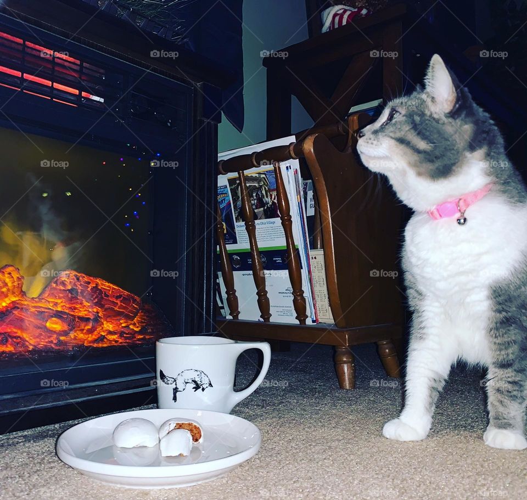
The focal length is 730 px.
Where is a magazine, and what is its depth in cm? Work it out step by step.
Position in the image: (265, 236)
Opposite edges: (254, 146), (275, 320)
Size in the image = sqrt((275 - 254)^2 + (320 - 146)^2) = 175 px
Real size: about 25.5 cm
Distance = focal length * real size / size in the image = 730 * 25.5 / 175 = 106.4 cm
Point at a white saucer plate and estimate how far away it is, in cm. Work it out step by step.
Position in the image: (150, 462)
Opposite edges: (56, 454), (259, 445)
Size in the image = sqrt((259 - 56)^2 + (454 - 445)^2) = 203 px
Real size: about 18.4 cm
Distance = focal length * real size / size in the image = 730 * 18.4 / 203 = 66.2 cm
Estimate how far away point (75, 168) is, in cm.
81.0
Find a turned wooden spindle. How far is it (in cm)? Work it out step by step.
Position in the image: (290, 247)
Opposite edges: (276, 162), (303, 324)
Size in the image = sqrt((303 - 276)^2 + (324 - 162)^2) = 164 px
Real size: about 22.6 cm
Distance = focal length * real size / size in the image = 730 * 22.6 / 164 = 100.6 cm
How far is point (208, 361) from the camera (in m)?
0.769
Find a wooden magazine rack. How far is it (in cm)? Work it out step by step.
Position in the image: (343, 245)
Opposite edges: (312, 129), (347, 388)
Size in the image = sqrt((347 - 312)^2 + (388 - 129)^2) = 261 px
Real size: about 35.6 cm
Distance = focal length * real size / size in the image = 730 * 35.6 / 261 = 99.6 cm
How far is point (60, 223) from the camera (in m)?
0.799
